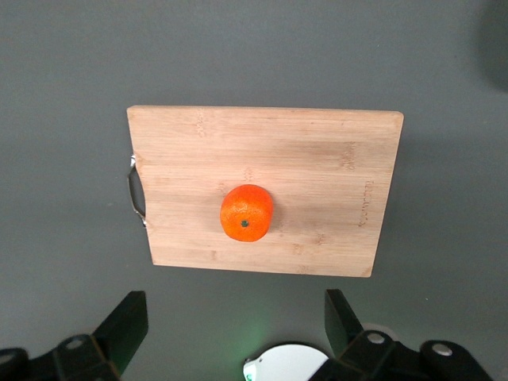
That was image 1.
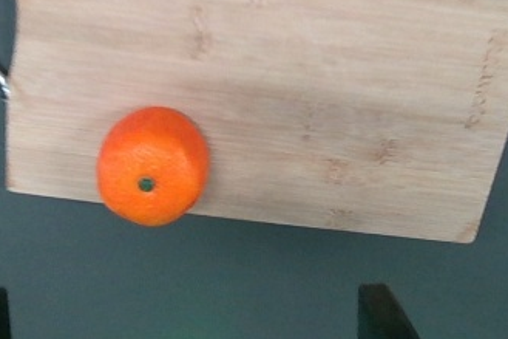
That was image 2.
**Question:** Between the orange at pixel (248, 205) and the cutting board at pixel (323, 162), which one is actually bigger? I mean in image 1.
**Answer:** cutting board

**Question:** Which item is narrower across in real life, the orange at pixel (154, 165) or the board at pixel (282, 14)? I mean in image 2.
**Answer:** orange

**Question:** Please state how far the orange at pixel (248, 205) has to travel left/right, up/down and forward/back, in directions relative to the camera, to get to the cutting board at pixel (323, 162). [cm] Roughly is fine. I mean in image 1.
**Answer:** right: 9, up: 5, forward: 2

